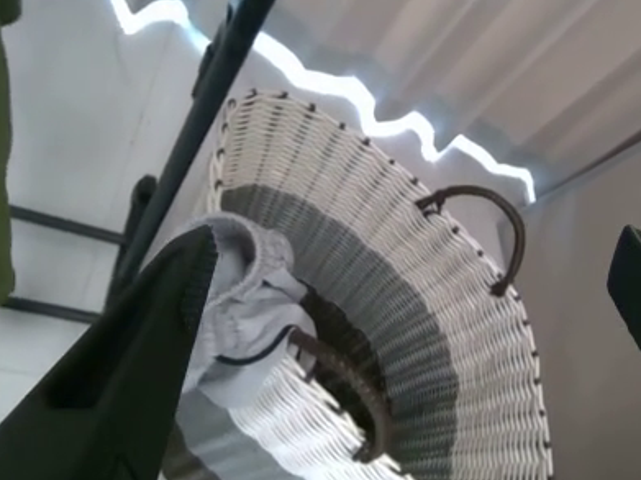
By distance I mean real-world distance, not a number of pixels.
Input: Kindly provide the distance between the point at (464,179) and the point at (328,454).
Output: 1.12 metres.
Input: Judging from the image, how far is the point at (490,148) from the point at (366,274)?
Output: 0.87 metres.
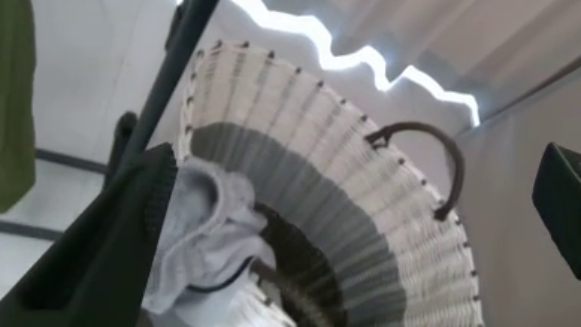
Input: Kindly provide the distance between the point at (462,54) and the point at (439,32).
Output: 0.15 metres.
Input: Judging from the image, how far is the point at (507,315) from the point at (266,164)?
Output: 0.75 metres.
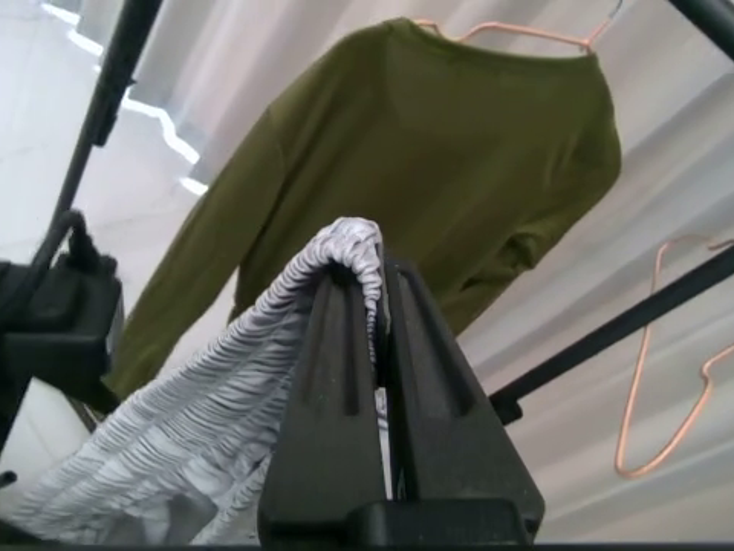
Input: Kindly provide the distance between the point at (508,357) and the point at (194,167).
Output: 1.10 metres.
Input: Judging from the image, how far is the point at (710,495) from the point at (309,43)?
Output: 1.43 metres.
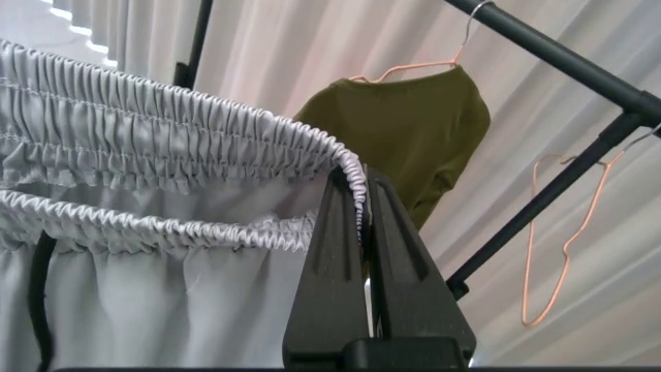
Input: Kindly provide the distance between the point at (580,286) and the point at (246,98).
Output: 1.49 metres.
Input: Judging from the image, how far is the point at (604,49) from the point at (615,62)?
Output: 0.04 metres.
